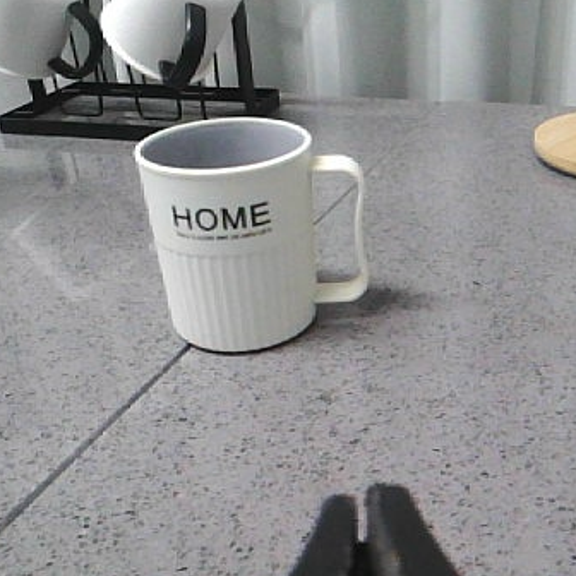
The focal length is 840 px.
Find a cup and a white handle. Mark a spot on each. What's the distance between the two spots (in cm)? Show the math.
Cup: pixel (228, 182), depth: about 36.8 cm
White handle: pixel (342, 290), depth: about 44.0 cm
Offset in the image plane: about 6.5 cm
Depth offset = 44.0 - 36.8 = 7.2 cm
Total distance = sqrt(offset in the image plane^2 + depth offset^2) = sqrt(6.5^2 + 7.2^2) = 9.7 cm
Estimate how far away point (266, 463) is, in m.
0.34
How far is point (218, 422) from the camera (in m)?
0.37
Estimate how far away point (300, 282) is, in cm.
41.4
